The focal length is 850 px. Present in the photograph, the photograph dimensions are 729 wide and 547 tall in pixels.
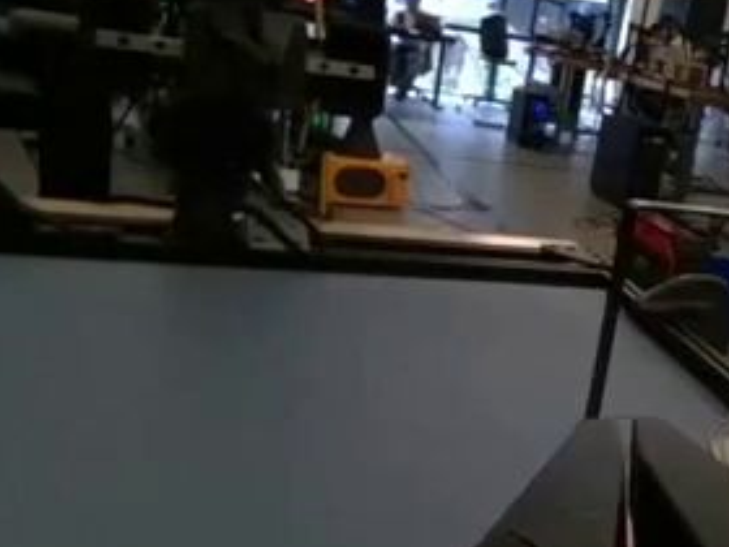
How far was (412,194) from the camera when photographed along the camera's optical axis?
3.994m

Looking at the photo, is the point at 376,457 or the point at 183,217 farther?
the point at 183,217

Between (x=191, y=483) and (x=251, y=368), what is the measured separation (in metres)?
0.138

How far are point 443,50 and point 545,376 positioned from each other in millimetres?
4608

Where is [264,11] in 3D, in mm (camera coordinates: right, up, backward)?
(-58, 161, -550)

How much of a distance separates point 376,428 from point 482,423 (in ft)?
0.220

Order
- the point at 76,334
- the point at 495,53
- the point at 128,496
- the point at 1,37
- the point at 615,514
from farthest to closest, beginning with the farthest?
1. the point at 495,53
2. the point at 1,37
3. the point at 76,334
4. the point at 128,496
5. the point at 615,514

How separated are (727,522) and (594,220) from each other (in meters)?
4.055

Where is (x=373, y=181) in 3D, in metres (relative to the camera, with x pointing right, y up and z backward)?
(0.057, 0.419, -3.960)

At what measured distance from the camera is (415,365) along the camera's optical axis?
0.588m

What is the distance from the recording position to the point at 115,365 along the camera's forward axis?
550mm

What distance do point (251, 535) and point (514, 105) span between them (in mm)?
4801

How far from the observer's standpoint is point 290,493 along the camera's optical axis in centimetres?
42.8

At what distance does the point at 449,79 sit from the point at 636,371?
4592 millimetres

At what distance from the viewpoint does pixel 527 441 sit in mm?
494

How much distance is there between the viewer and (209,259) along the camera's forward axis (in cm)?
75.5

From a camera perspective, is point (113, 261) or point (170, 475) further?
point (113, 261)

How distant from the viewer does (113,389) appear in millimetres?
519

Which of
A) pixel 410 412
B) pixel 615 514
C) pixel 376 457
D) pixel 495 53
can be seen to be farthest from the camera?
pixel 495 53

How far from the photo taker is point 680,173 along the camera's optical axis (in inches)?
184.99

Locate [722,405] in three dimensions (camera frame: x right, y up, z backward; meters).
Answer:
(0.254, -0.094, -0.565)

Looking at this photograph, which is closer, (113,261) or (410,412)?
(410,412)

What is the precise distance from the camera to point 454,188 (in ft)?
13.634
